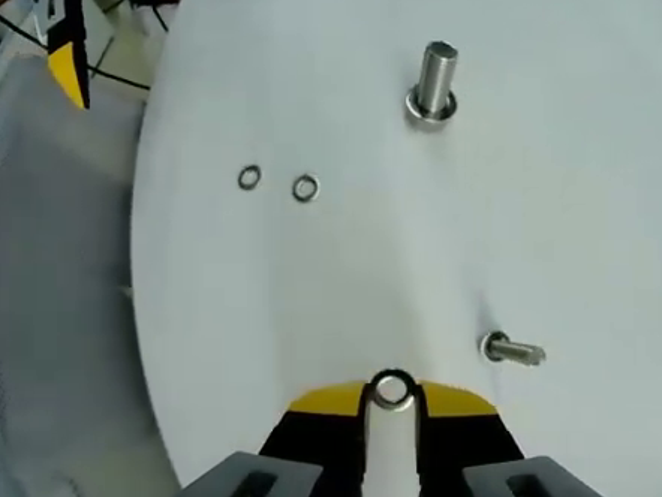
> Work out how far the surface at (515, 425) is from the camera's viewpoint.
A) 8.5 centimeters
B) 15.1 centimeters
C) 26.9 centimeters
B) 15.1 centimeters
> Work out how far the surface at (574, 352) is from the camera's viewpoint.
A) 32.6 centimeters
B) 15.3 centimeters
B) 15.3 centimeters
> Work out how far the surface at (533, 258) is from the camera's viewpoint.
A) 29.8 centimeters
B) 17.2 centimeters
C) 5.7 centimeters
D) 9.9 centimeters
B) 17.2 centimeters
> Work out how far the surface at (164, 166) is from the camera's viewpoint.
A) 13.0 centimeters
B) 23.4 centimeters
B) 23.4 centimeters
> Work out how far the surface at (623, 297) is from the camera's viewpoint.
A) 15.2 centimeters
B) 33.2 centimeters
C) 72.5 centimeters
A) 15.2 centimeters
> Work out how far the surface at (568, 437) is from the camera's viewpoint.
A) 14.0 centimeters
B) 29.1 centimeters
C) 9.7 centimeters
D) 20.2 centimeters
A) 14.0 centimeters
